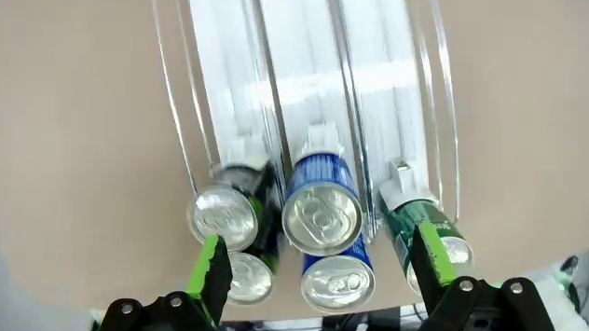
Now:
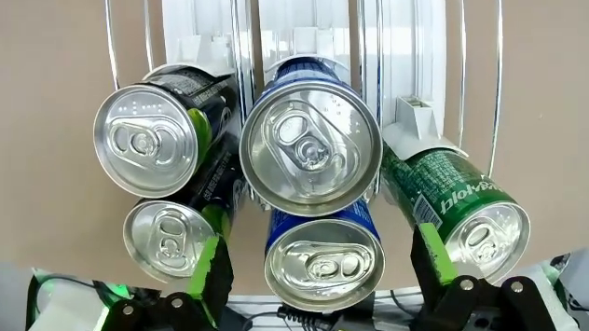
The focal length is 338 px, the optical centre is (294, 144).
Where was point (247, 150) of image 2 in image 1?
[286, 221]
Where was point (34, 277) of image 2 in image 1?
[94, 321]
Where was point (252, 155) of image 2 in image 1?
[289, 224]
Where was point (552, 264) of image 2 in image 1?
[562, 269]
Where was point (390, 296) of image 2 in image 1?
[414, 313]
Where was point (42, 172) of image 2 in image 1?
[117, 236]
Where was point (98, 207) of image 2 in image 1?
[167, 259]
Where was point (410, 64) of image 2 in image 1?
[397, 133]
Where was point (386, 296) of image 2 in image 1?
[411, 314]
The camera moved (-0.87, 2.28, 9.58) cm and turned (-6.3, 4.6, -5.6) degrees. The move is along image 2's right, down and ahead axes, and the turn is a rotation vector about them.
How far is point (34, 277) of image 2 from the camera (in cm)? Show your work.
In image 1: (94, 321)
Lens distortion: too large to triangulate
Depth ~ 51.0 cm
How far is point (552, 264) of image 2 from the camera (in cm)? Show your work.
In image 1: (562, 269)
Lens distortion: too large to triangulate
Depth ~ 47.9 cm
